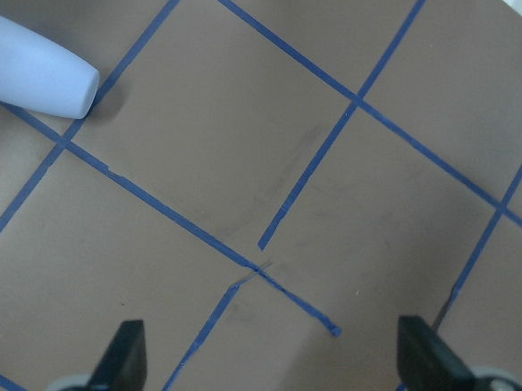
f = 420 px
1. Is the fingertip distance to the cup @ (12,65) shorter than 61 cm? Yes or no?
yes
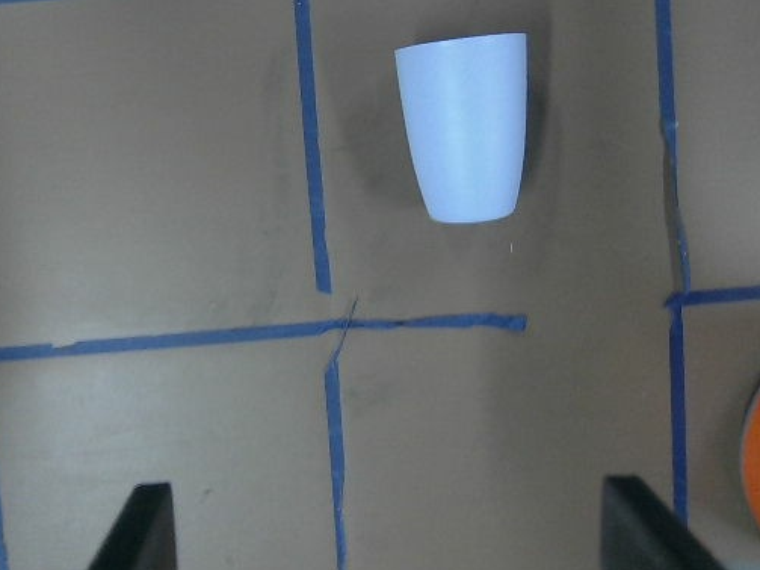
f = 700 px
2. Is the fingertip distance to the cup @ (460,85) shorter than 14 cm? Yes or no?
no
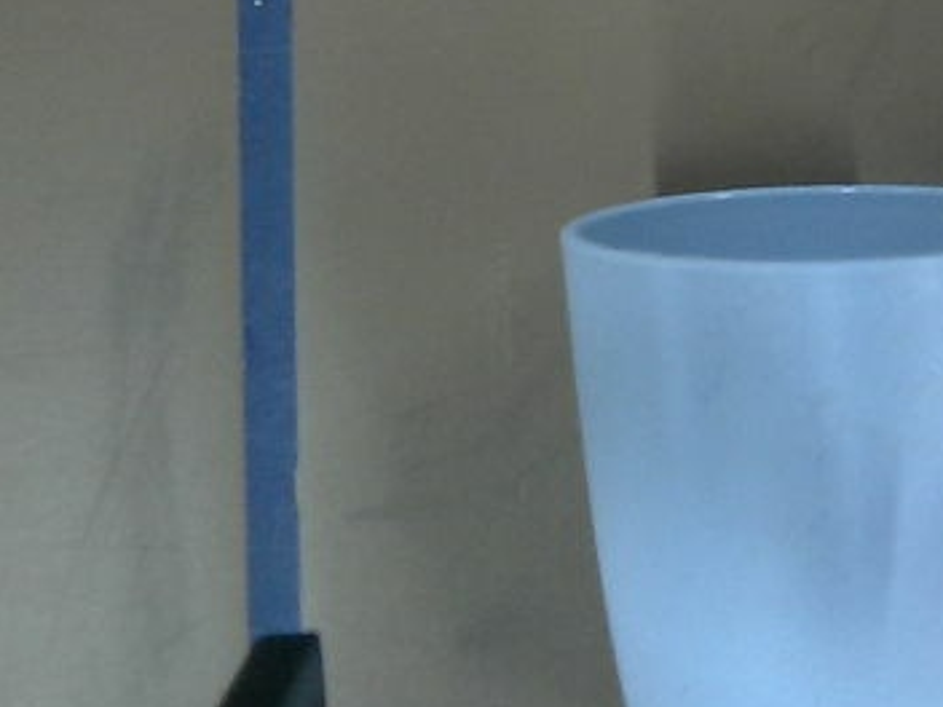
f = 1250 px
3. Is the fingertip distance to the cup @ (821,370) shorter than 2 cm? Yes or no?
no
